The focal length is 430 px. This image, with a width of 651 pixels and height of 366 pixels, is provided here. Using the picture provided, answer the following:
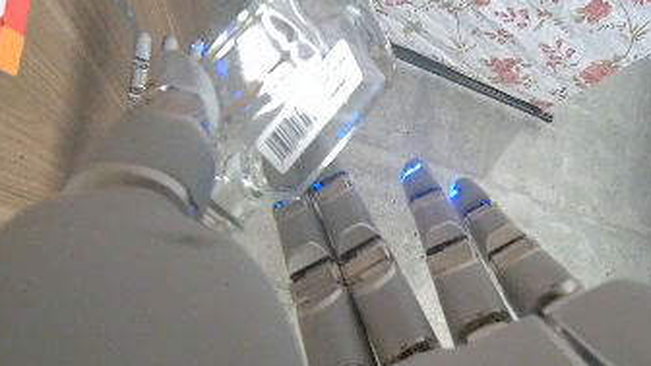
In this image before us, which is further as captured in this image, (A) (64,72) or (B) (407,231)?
(B) (407,231)

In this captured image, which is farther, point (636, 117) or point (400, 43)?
point (636, 117)

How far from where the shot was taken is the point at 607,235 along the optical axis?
113.2cm

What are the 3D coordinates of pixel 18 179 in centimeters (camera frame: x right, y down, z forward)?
(-26.7, 0.2, 45.2)

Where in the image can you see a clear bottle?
[279, 74]

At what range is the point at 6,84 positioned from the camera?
1.363 ft

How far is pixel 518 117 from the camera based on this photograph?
114.9cm

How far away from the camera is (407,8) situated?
88.8cm

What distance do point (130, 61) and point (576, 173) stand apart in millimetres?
1092

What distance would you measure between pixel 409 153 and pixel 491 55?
0.911 feet

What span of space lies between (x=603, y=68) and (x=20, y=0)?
941 millimetres

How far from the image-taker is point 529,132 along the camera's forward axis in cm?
114.7

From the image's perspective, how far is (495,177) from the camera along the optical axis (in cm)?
110.2

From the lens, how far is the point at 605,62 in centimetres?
83.6

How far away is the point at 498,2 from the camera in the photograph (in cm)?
78.3

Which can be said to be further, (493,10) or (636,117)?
(636,117)

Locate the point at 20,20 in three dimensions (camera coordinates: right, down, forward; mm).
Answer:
(-183, -89, 325)

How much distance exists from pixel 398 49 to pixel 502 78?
10.12 inches
